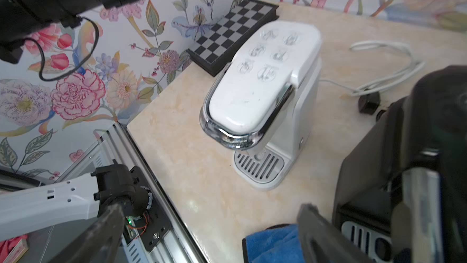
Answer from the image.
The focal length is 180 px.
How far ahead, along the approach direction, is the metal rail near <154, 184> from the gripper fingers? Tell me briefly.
Estimated 11.0 in.
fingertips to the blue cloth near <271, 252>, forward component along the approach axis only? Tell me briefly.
Close to 3.9 in.
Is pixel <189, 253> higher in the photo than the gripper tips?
No.
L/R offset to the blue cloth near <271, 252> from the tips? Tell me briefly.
3.8 in to the right.
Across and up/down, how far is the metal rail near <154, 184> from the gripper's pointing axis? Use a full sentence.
The gripper should go 5.9 in to the left and 10.6 in down.
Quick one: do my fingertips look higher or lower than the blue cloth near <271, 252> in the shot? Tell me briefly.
The fingertips are higher in the shot.
